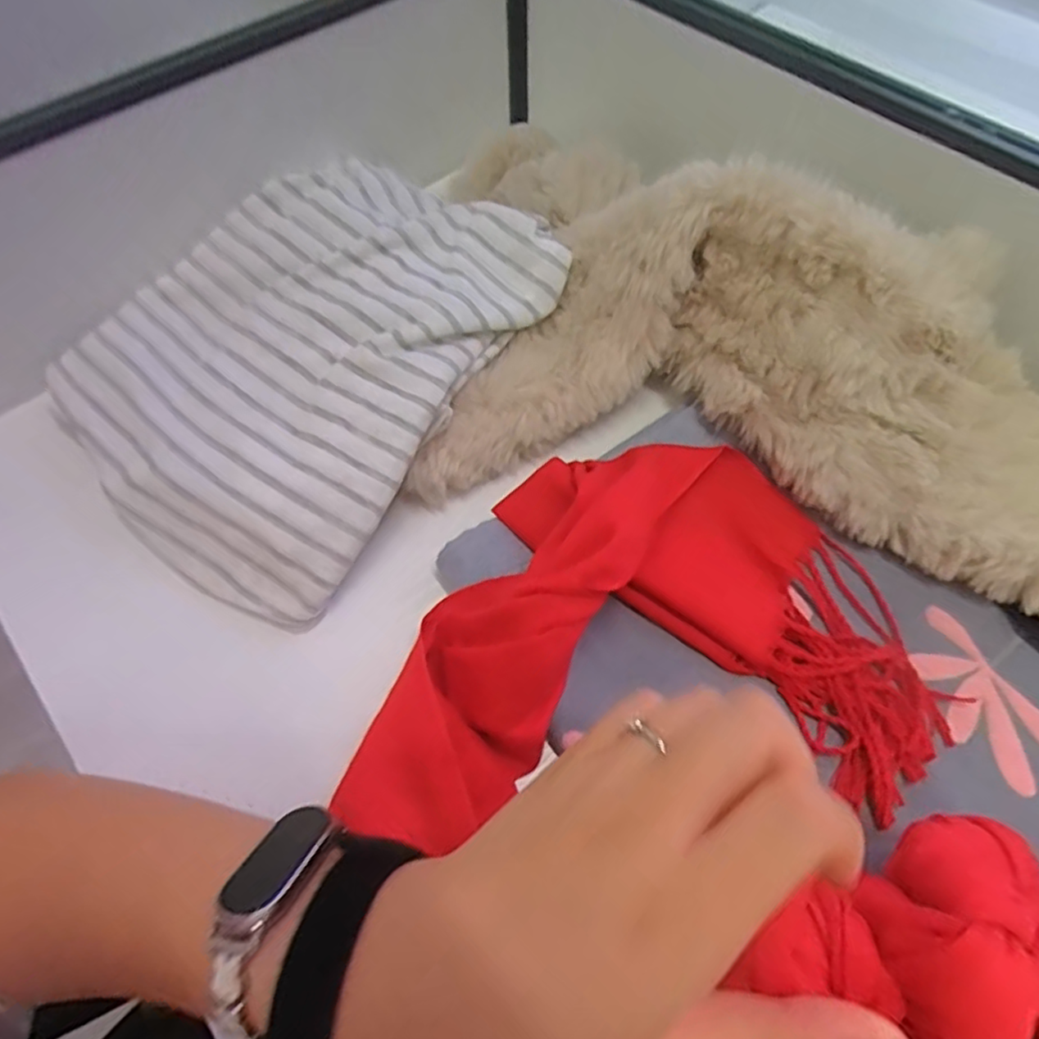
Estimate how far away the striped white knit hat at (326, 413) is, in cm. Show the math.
Endpoints: (506, 206), (209, 597)
Real span ≈ 28.5 cm
Span in pixels = √((506 − 209)² + (597 − 206)²) = 491 px
Focal length ≈ 640 px
Depth = focal length × real span ÷ span in pixels = 640 × 28.5 ÷ 491 = 37.1 cm
